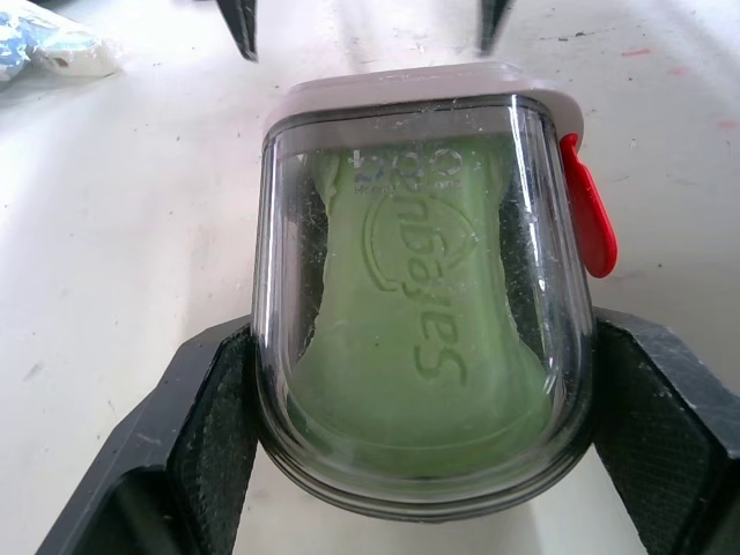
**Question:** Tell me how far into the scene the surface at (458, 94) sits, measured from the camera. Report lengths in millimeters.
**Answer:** Maybe 90 mm.

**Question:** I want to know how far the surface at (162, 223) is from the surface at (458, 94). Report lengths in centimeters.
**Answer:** The distance is about 13.6 cm.

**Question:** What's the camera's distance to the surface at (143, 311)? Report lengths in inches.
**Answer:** It's roughly 6.2 in from the lens.

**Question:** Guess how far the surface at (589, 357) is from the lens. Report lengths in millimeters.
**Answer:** Estimated at 79 mm.

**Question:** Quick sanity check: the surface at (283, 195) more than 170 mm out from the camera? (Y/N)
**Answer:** N

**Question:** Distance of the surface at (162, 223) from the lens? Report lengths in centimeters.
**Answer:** Maybe 18.0 cm.

